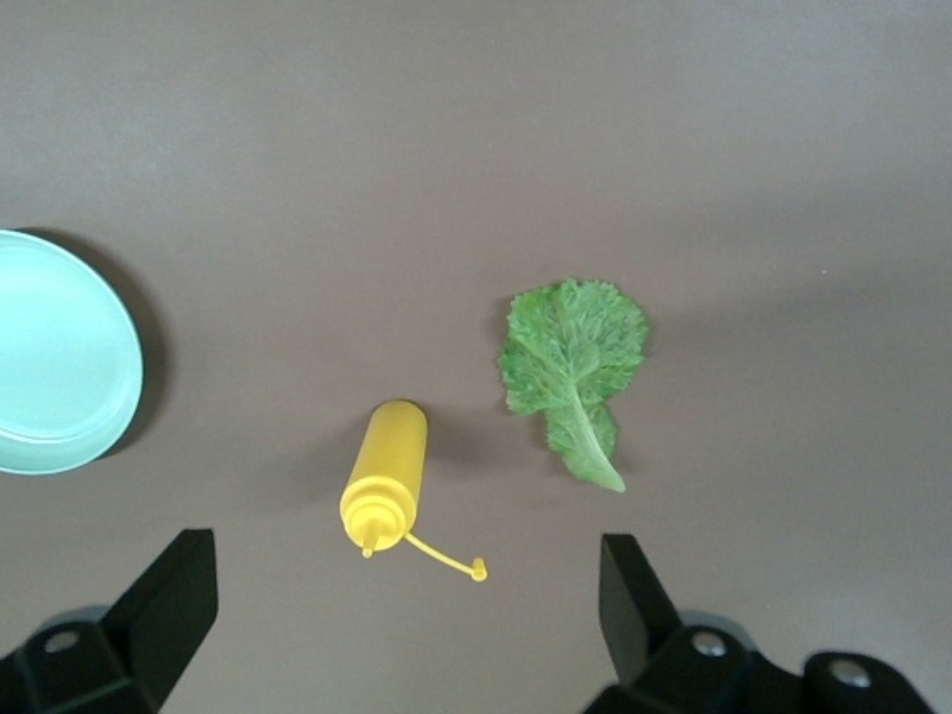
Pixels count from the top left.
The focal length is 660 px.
In a mirror-image copy of this picture, where would the yellow squeeze bottle at pixel column 379, row 501 be relative to the green lettuce leaf: right or left?
Right.
If a card slides sideways across the lens and the green lettuce leaf is still visible after the yellow squeeze bottle at pixel column 379, row 501 is hidden, which side did the card come from, right or left?
Left.
If a horizontal line swept up the image from its bottom edge, which would it touch first, the yellow squeeze bottle at pixel column 379, row 501 or the green lettuce leaf?
The yellow squeeze bottle.
